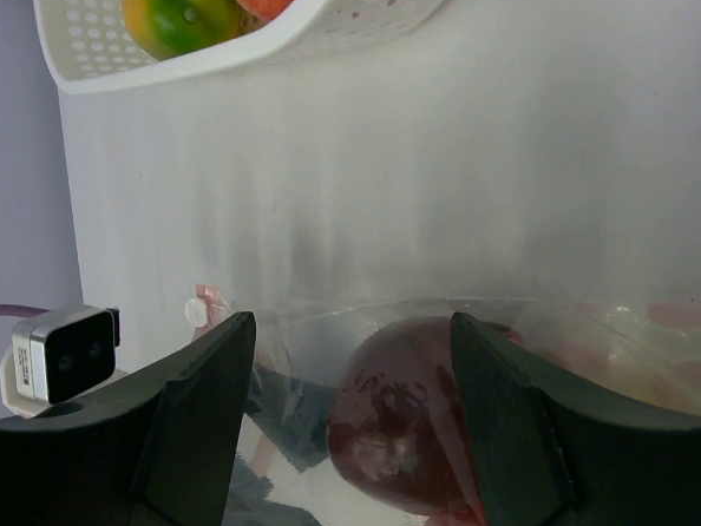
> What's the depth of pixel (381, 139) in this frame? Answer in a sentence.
The camera is 24.0 cm from pixel (381, 139).
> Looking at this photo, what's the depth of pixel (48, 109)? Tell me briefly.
Approximately 64.7 cm.
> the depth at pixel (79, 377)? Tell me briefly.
Roughly 25.0 cm.
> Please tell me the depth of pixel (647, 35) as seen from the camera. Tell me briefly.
Maybe 15.4 cm.
